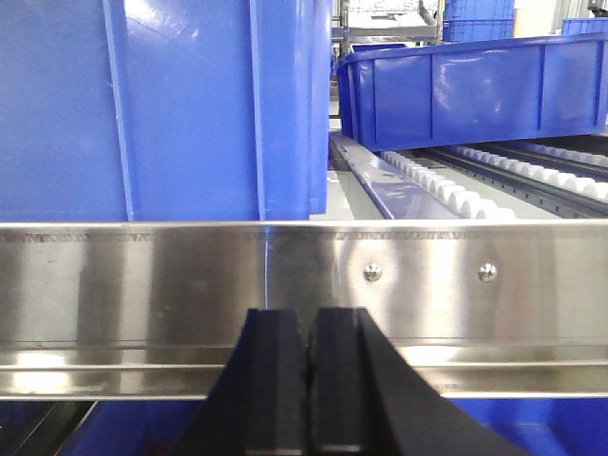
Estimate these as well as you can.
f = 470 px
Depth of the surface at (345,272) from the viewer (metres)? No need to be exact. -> 0.24 m.
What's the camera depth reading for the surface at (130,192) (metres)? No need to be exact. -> 0.24 m.
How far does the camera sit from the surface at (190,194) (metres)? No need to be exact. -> 0.25 m.
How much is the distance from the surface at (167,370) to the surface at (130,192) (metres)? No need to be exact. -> 0.10 m.
